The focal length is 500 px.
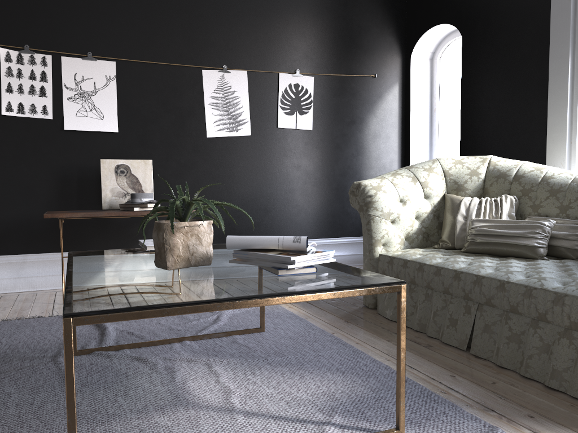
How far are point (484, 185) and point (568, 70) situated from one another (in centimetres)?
109

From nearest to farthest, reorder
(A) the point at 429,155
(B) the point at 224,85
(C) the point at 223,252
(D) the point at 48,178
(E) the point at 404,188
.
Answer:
(C) the point at 223,252, (E) the point at 404,188, (D) the point at 48,178, (B) the point at 224,85, (A) the point at 429,155

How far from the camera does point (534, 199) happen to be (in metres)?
3.46

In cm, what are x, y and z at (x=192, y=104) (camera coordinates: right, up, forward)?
(-95, 120, 491)

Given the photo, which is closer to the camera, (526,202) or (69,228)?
(526,202)

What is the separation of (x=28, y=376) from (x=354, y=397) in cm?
154

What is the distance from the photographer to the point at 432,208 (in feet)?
12.4

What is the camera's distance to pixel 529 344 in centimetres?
234

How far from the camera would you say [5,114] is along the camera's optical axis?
14.0 ft

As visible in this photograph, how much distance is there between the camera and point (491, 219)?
3290mm

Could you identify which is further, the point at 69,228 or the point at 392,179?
the point at 69,228

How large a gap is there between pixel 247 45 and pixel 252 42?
65mm

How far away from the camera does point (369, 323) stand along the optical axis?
130 inches

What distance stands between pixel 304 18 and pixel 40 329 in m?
3.97

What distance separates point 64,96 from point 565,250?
4.14 metres

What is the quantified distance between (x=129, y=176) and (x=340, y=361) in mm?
2764

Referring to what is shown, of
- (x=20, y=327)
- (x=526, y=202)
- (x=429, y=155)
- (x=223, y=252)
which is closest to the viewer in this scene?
(x=223, y=252)

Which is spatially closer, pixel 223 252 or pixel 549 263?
pixel 223 252

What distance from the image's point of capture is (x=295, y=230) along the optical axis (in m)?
5.44

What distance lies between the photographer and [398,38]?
19.0 feet

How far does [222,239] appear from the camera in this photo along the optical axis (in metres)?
5.12

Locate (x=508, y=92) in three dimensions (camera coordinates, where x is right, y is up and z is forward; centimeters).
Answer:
(197, 121, 449)

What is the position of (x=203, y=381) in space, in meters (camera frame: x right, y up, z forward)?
(-0.39, -0.71, 2.30)
